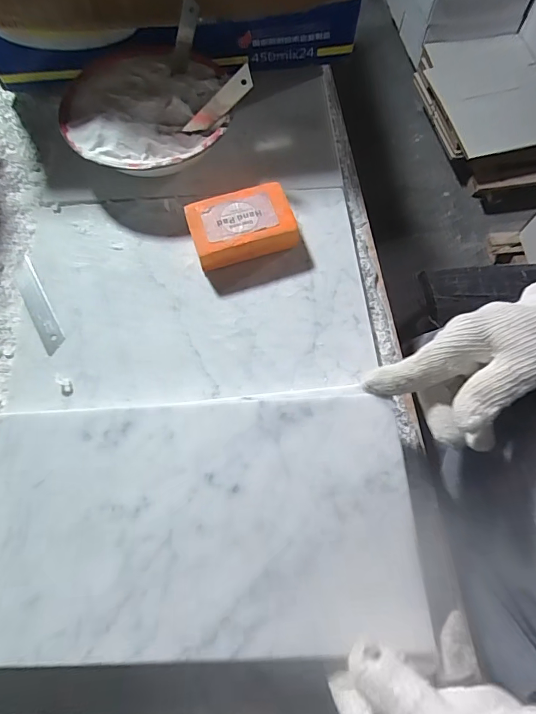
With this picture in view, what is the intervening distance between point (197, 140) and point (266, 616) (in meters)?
0.39

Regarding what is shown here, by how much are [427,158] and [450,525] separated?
1.41m

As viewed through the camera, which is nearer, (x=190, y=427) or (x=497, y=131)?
(x=190, y=427)

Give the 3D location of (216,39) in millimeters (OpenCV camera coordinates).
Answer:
(-56, -344, 436)

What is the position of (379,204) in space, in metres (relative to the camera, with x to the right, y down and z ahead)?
(0.377, -0.520, 1.411)

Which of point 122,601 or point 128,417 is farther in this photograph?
point 128,417

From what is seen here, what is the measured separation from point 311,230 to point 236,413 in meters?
0.19

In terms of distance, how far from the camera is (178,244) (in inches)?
15.76

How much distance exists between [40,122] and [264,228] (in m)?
0.32

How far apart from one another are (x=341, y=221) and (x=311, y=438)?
217 mm

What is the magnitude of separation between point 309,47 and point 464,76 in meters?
1.18

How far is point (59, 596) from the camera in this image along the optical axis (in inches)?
11.18

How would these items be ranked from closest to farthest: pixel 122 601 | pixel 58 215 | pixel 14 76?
pixel 122 601 < pixel 58 215 < pixel 14 76

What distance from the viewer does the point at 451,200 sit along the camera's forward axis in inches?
54.95

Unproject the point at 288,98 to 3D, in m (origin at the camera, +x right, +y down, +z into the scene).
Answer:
(0.024, -0.299, 0.471)

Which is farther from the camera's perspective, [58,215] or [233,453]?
[58,215]

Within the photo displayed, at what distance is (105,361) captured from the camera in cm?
36.4

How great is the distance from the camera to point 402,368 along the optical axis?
12.04 inches

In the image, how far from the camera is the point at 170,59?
1.373 feet

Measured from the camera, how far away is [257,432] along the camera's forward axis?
31.3cm

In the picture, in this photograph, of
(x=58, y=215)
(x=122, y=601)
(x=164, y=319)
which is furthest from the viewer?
(x=58, y=215)

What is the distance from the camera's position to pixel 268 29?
43.5 centimetres

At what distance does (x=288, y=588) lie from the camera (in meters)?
0.27
